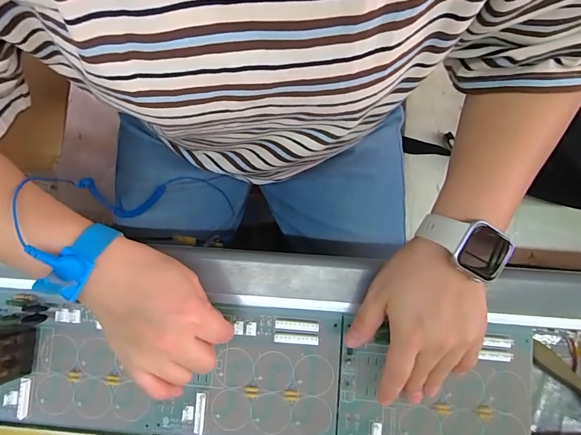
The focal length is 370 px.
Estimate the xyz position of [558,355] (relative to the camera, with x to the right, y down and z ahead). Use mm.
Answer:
(290, 151, 423)

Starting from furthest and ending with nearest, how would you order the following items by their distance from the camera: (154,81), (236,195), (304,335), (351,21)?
(236,195) > (304,335) > (154,81) > (351,21)

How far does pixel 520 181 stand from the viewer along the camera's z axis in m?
0.288

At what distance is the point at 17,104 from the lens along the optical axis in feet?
1.064

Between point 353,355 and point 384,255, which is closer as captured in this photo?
point 353,355

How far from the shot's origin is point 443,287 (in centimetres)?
27.6

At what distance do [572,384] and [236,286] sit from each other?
37.5cm

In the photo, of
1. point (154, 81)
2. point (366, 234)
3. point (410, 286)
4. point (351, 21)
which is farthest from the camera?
point (366, 234)

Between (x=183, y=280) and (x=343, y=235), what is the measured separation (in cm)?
27.2

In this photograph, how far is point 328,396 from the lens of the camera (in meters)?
0.340

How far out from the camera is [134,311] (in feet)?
0.804

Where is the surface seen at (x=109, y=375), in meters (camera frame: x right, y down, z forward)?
(-0.169, 0.147, 0.336)

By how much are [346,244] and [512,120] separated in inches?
9.48

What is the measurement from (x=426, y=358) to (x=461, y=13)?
0.240 m

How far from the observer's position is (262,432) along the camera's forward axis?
33.6 centimetres

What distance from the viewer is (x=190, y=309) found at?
0.827ft

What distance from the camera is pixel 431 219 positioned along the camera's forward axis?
0.951ft

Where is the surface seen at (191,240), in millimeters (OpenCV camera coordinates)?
(-127, 30, 471)

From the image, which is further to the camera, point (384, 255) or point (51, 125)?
point (384, 255)

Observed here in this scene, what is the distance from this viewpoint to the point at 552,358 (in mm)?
418

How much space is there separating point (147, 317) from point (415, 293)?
0.191 metres

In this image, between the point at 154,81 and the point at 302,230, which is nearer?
the point at 154,81
